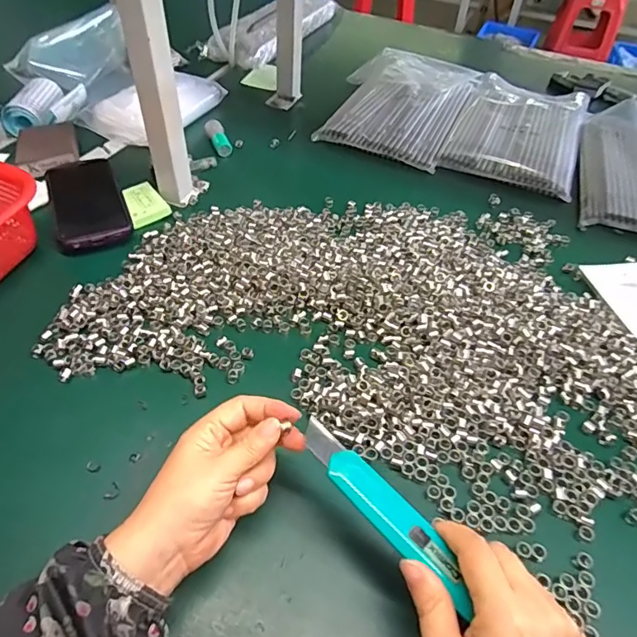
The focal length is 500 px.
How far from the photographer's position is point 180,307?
487 millimetres

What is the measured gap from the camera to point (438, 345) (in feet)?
1.515

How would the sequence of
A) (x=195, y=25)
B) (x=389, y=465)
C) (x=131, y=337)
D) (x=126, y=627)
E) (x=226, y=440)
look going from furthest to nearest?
1. (x=195, y=25)
2. (x=131, y=337)
3. (x=389, y=465)
4. (x=226, y=440)
5. (x=126, y=627)

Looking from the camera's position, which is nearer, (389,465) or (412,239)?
(389,465)

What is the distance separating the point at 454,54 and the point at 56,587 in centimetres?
116.6

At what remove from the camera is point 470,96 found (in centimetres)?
84.3

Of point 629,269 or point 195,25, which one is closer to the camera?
point 629,269

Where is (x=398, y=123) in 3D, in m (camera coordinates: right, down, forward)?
(0.122, -0.298, 0.762)

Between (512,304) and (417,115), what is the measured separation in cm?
41.5

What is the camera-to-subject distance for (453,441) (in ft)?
1.331

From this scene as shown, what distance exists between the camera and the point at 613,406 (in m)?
0.442

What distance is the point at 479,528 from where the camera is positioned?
36.0 cm

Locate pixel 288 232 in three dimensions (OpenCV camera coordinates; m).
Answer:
(-0.034, -0.098, 0.569)

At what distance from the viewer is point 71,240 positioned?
21.03 inches

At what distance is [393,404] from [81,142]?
2.008 feet

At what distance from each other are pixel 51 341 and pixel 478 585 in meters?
0.400

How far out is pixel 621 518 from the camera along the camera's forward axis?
38.0 cm

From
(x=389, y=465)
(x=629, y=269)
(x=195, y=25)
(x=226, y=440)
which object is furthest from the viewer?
(x=195, y=25)

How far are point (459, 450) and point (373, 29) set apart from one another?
1071mm

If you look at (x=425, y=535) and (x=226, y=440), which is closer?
(x=425, y=535)

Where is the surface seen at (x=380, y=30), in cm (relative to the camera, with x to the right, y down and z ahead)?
(14.3, -66.2, 114.3)

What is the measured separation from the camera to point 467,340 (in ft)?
1.530

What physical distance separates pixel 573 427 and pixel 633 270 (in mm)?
242
